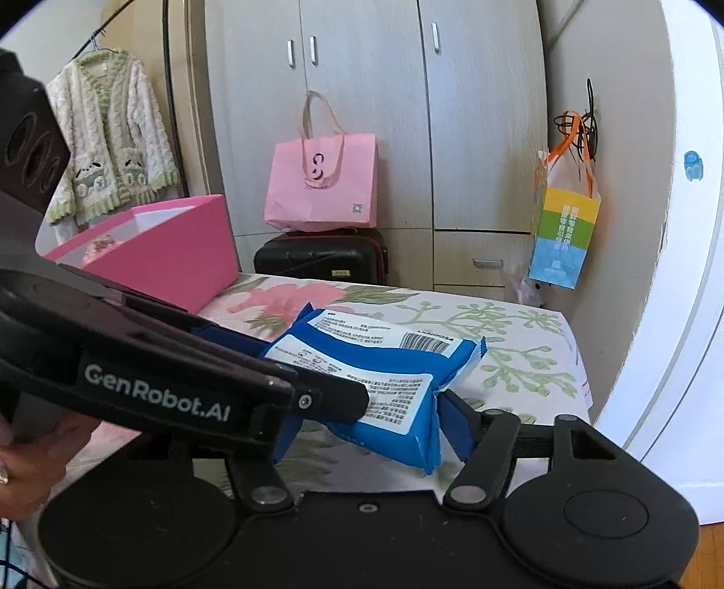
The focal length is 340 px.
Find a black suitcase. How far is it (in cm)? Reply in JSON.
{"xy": [343, 254], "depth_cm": 85.4}
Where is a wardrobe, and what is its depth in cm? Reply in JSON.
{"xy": [446, 80], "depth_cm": 74.2}
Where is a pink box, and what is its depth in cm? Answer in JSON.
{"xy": [177, 252], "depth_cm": 29.5}
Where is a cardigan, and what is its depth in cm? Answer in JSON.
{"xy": [134, 156], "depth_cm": 91.9}
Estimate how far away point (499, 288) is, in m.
1.05
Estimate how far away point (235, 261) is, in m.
0.39
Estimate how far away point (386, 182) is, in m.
0.94
